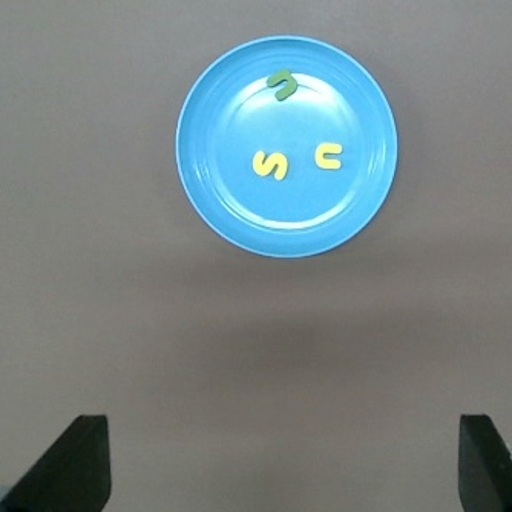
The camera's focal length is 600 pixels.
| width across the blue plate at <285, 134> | 19.7 cm |
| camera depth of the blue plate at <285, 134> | 54.6 cm |
